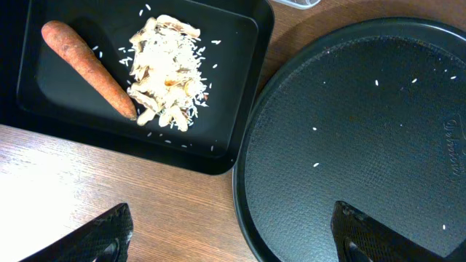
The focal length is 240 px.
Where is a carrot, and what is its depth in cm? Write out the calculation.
Position in the image: (65, 42)
Edges: (84, 78), (100, 62)
Size in the image = √((100 − 84)² + (78 − 62)²) = 23 px
True size ≈ 2.3 cm
Distance from the camera = focal length × true size / size in the image = 240 × 2.3 / 23 = 24.0 cm
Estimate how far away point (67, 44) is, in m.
0.232
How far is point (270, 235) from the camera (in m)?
0.302
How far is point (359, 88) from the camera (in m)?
0.281
